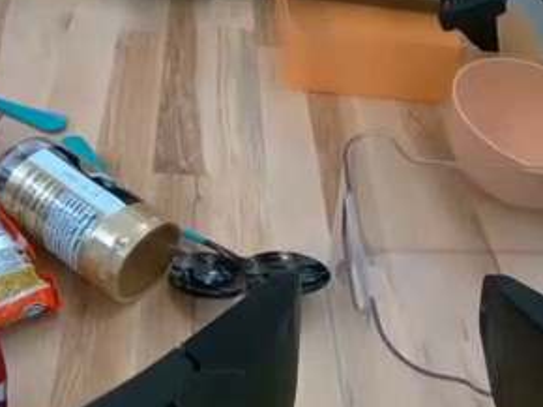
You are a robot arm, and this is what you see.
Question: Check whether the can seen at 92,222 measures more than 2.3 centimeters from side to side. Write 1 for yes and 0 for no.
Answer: 1

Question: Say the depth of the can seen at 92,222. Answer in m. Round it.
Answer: Roughly 0.36 meters

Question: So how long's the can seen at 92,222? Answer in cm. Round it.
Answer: Roughly 12 centimeters

